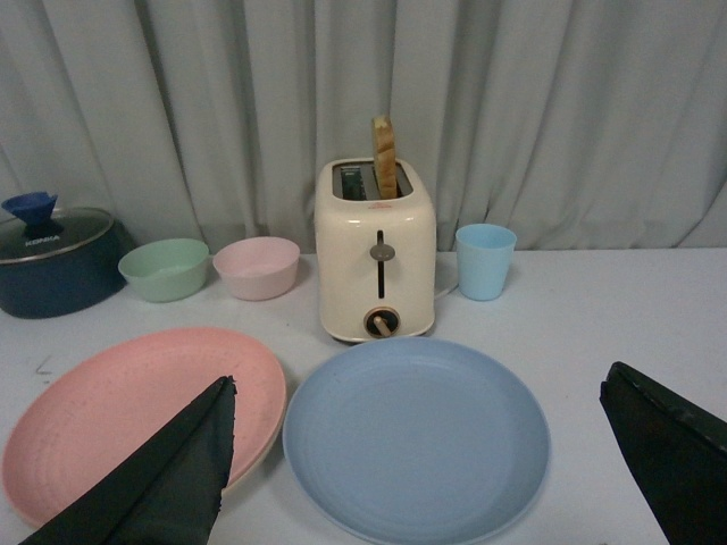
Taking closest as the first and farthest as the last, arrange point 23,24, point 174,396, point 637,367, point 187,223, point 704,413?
1. point 704,413
2. point 174,396
3. point 637,367
4. point 23,24
5. point 187,223

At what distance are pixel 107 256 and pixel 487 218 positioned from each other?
54.3 centimetres

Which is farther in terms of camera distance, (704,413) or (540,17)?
(540,17)

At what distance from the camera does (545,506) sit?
35.2cm

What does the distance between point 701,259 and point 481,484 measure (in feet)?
1.837

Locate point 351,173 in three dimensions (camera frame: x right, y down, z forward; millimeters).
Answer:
(-16, -134, 578)

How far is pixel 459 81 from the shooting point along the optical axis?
574 millimetres

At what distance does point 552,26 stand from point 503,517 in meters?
0.520

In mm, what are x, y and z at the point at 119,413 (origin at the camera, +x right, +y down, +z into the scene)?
(-234, 131, 431)

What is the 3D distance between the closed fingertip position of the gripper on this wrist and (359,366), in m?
0.375

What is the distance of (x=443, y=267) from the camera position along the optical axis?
2.227ft

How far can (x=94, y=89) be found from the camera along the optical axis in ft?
1.854

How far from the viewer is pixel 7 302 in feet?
1.920

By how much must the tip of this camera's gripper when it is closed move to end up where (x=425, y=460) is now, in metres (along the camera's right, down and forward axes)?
(0.044, 0.132, 0.282)

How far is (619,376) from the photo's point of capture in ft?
0.309

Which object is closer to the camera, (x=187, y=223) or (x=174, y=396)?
(x=174, y=396)

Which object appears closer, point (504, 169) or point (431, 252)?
point (431, 252)

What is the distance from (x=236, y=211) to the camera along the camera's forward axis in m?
0.676

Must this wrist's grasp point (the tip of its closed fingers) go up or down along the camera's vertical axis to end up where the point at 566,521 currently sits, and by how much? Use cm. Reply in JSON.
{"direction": "down", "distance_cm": 16.3}

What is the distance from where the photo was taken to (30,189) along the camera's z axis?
648 millimetres

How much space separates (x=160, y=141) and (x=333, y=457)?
0.479 meters

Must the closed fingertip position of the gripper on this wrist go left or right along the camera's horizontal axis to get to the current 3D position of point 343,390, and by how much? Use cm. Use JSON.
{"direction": "left", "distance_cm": 2.8}

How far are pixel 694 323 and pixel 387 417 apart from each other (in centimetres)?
41.0

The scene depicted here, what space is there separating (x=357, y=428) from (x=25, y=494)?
263mm

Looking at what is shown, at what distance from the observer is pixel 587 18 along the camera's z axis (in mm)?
527

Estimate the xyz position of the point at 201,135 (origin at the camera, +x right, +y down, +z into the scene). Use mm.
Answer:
(-221, -194, 613)

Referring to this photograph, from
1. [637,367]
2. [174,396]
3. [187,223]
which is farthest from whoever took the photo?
[187,223]
